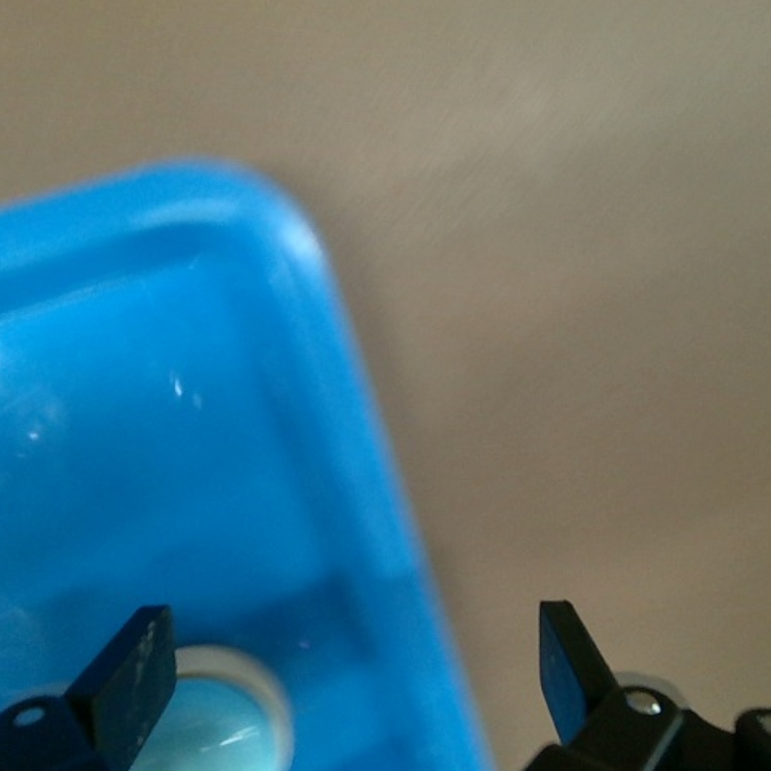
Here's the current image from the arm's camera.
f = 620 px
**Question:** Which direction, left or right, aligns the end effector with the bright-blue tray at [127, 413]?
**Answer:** left

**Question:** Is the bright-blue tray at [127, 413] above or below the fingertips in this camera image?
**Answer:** above

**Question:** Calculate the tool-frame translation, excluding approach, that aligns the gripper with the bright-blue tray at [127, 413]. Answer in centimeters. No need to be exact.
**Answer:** left by 7 centimeters, then up by 5 centimeters

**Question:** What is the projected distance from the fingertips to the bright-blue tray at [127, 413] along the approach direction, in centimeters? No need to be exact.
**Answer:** around 4 centimeters

